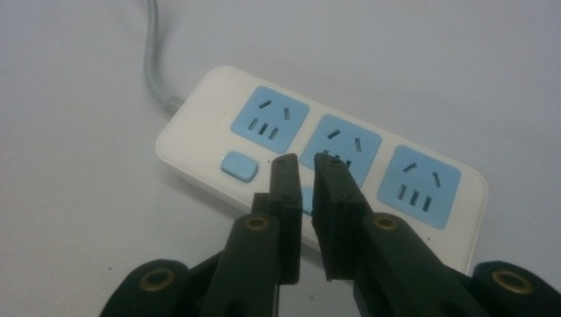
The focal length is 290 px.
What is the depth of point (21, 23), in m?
0.234
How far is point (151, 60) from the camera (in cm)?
20.2
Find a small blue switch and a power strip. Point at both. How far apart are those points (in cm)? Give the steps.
Small blue switch: pixel (240, 167), depth ≈ 14.6 cm
Power strip: pixel (244, 122), depth ≈ 15.7 cm
Difference across the image ≈ 2.4 cm
Depth difference = 15.7 − 14.6 = 1.1 cm
Total distance = √(difference across the image² + depth difference²) = √(2.4² + 1.1²) = 2.6 cm
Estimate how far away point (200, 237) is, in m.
0.163
